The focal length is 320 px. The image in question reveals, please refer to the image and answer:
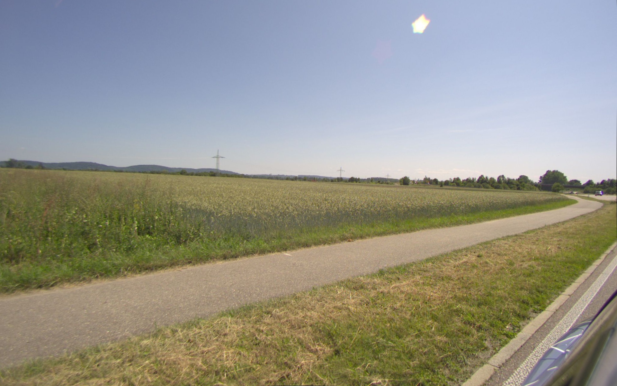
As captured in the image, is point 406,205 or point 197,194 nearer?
point 406,205

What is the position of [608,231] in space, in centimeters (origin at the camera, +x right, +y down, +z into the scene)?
(1082, 144, 1136)

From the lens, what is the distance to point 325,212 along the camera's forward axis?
1254cm

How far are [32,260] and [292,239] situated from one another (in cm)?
579

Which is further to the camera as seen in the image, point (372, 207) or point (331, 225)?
point (372, 207)

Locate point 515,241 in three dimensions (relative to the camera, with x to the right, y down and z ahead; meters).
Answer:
(6.40, 1.53, 9.66)

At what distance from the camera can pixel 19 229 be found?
779cm

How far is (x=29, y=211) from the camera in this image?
8815 mm

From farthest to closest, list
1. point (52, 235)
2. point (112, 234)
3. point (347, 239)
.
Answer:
point (347, 239), point (112, 234), point (52, 235)

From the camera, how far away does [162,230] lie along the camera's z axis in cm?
983

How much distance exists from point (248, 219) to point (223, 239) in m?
1.62

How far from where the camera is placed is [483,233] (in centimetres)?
1231

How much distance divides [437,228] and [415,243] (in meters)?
4.16

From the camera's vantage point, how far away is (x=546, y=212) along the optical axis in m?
24.1

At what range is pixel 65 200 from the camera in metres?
9.72

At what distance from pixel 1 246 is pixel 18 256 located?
0.94 metres

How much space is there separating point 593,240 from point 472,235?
10.9 feet

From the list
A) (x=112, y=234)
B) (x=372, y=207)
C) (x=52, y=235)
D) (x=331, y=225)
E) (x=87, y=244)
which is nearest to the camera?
(x=52, y=235)

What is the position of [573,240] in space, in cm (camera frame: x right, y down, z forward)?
(797, 146, 943)

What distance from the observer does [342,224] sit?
459 inches

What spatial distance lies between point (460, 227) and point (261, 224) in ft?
30.3

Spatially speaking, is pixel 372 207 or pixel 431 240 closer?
pixel 431 240

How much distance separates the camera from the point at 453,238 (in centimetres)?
1101
